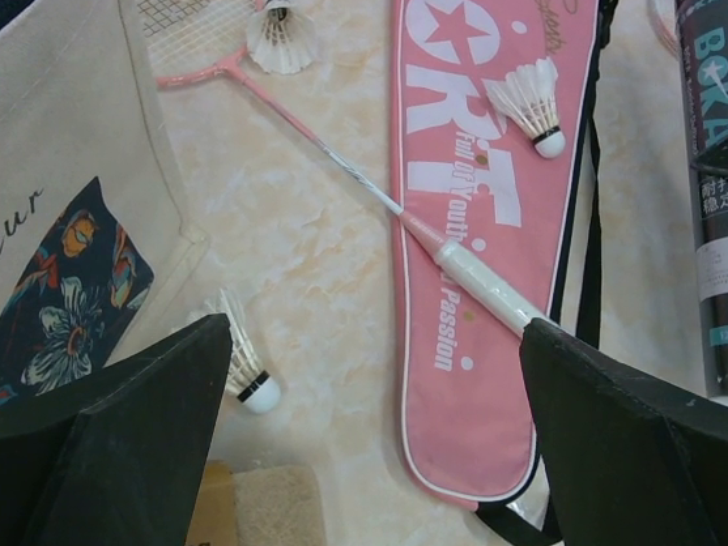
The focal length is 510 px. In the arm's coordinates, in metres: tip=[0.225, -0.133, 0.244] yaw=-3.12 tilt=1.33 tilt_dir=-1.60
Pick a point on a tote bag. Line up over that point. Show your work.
Tote bag: at (72, 239)
Spot straight below the gripper: (310, 438)
Offset right in the image ≈ -0.130 m
Offset up in the image ≈ 0.071 m
Image right, in the arm's axes = (cos(yaw), sin(yaw)) = (cos(-3.12), sin(-3.12)) = (-1.000, -0.022)
Image up, in the arm's axes = (-sin(yaw), cos(yaw)) = (0.022, -1.000)
Move = offset right · image right + offset up · image up = -0.130 · (-1.000, -0.022) + 0.071 · (0.022, -1.000) = (0.132, -0.068) m
Goal = tip + move = (0.225, -0.133) + (0.132, -0.068) = (0.357, -0.201) m
Distance to move = √(0.132² + (-0.068)²) = 0.148 m
Lined up to begin with (within 0.02 m)? 0.148 ≥ 0.02, so no
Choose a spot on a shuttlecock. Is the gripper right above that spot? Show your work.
Shuttlecock: at (523, 98)
Spot straight below the gripper: (310, 438)
Offset right in the image ≈ 0.171 m
Offset up in the image ≈ 0.289 m
Image right, in the arm's axes = (cos(yaw), sin(yaw)) = (cos(-3.12), sin(-3.12)) = (-1.000, -0.022)
Image up, in the arm's axes = (-sin(yaw), cos(yaw)) = (0.022, -1.000)
Move = offset right · image right + offset up · image up = 0.171 · (-1.000, -0.022) + 0.289 · (0.022, -1.000) = (-0.165, -0.293) m
Goal = tip + move = (0.225, -0.133) + (-0.165, -0.293) = (0.060, -0.426) m
Distance to move = √((-0.165)² + (-0.293)²) = 0.336 m
Lined up (within 0.02 m)? 0.336 ≥ 0.02, so no
